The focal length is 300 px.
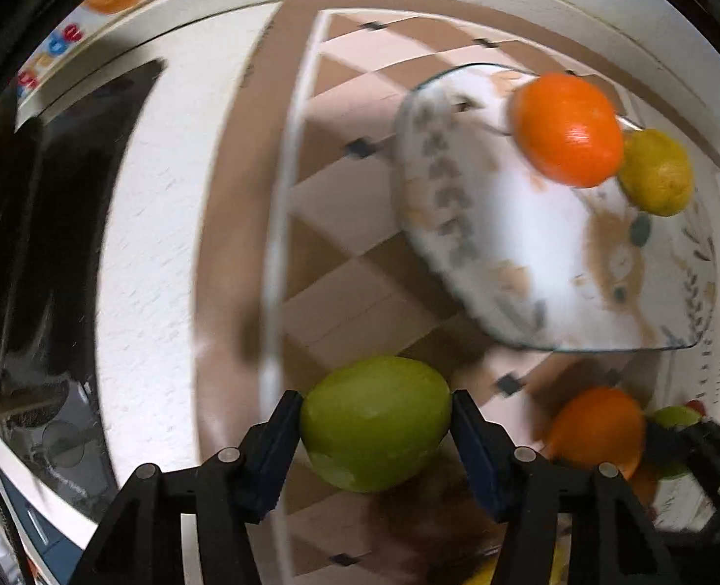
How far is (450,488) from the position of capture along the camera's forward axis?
13.1cm

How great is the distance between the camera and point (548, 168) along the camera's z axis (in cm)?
11.6

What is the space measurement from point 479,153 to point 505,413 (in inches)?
5.33

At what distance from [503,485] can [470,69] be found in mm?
184

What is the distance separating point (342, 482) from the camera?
94 mm

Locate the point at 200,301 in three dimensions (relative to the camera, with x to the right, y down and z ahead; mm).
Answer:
(-82, 3, 140)

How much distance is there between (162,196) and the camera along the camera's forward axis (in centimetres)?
14.5

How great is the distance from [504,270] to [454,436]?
0.079 m

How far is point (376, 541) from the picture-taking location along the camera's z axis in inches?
5.08

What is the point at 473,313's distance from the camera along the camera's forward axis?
0.359ft

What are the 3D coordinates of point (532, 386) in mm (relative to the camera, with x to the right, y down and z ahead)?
(91, 48, 135)

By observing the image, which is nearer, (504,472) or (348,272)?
(504,472)

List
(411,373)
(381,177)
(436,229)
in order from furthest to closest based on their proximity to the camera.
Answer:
(381,177), (436,229), (411,373)

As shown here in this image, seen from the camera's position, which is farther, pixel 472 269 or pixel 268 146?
pixel 268 146

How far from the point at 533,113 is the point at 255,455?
17.1cm

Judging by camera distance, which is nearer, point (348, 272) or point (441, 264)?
point (441, 264)

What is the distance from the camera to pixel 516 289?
128 millimetres

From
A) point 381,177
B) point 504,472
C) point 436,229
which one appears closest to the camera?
point 504,472

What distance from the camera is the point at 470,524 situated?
5.08 inches

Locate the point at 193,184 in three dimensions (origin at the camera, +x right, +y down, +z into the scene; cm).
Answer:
(-9.5, -6.3, 14.5)

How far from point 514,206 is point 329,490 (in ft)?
0.575

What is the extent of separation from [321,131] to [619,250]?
0.189m

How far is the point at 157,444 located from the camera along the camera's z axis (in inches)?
5.28
